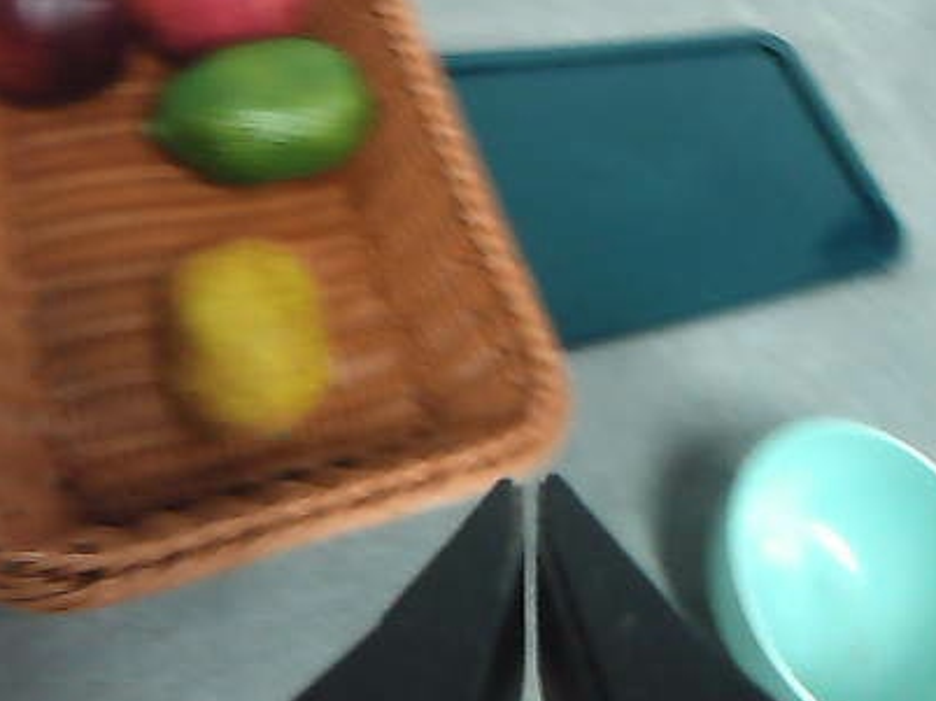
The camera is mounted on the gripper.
If the gripper moved a little to the right in this view, would it get closer to the green fruit near x=259, y=112?
no
If the camera rolled a full turn around its lens axis, which side of the image would the basket near x=40, y=224 be on, left or right?
left
